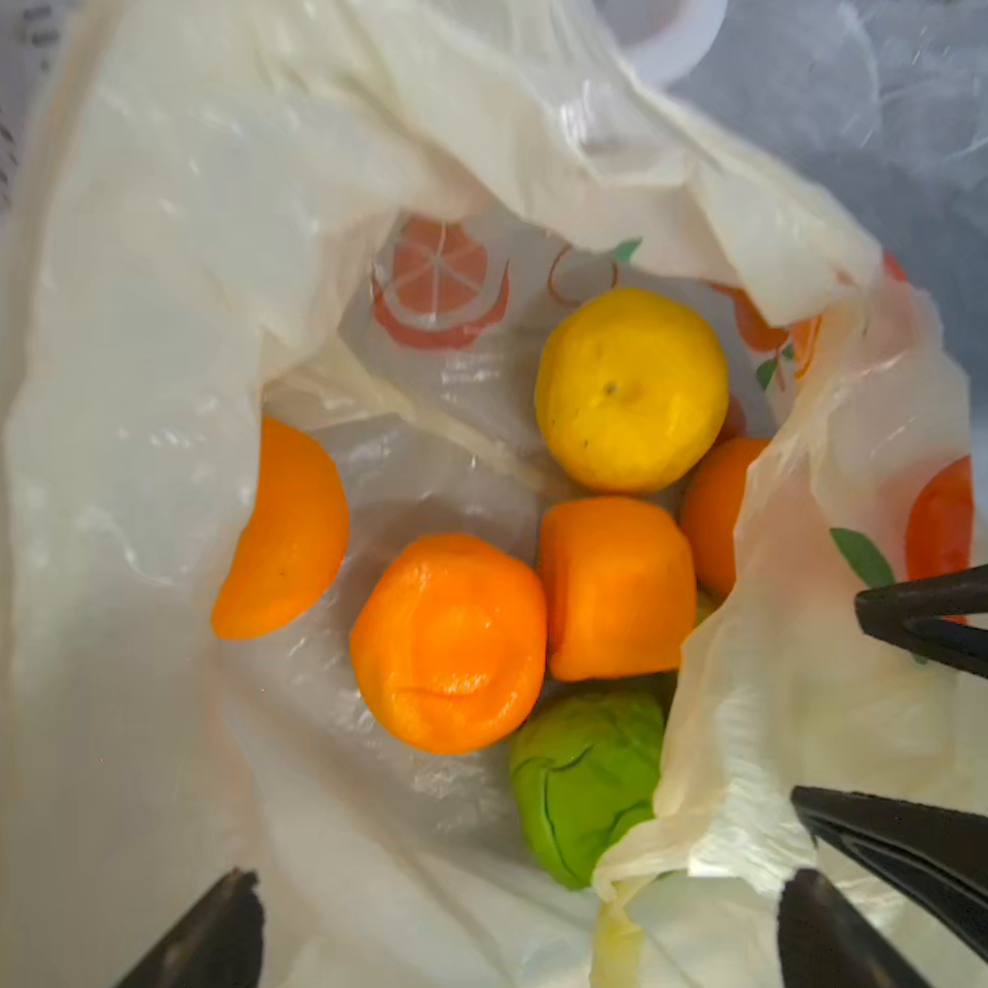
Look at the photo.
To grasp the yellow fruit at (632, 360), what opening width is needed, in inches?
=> 2.7
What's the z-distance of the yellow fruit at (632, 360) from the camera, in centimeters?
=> 24.3
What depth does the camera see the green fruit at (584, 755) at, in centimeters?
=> 24.4
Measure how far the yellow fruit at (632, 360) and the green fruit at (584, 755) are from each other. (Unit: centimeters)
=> 13.2
